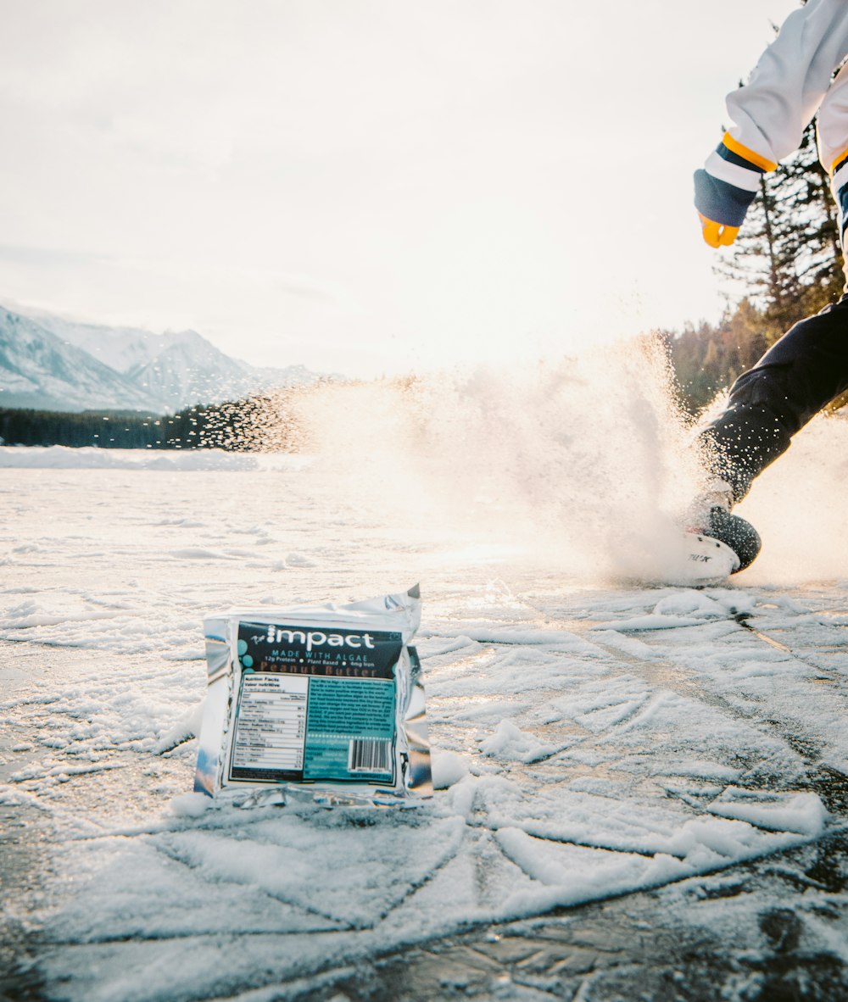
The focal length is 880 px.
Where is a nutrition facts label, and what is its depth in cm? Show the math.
Location: (270, 726)
Endpoints: (260, 776), (280, 675)
Apparent span = sqrt((280 - 260)^2 + (776 - 675)^2) = 103 px
True span: about 4.7 cm
Distance from the camera = focal length * true span / apparent span = 880 * 4.7 / 103 = 40.2 cm
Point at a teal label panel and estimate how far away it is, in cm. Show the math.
Location: (350, 730)
Endpoints: (348, 780), (352, 678)
Apparent span = sqrt((352 - 348)^2 + (780 - 678)^2) = 102 px
True span: about 4.6 cm
Distance from the camera = focal length * true span / apparent span = 880 * 4.6 / 102 = 39.7 cm
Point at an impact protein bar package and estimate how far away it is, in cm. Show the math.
Location: (317, 704)
Endpoints: (204, 715), (423, 697)
Apparent span = sqrt((423 - 204)^2 + (715 - 697)^2) = 220 px
True span: about 10.0 cm
Distance from the camera = focal length * true span / apparent span = 880 * 10.0 / 220 = 40.0 cm
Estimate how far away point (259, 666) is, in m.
0.41
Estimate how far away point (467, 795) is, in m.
0.41
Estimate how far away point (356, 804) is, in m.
0.39
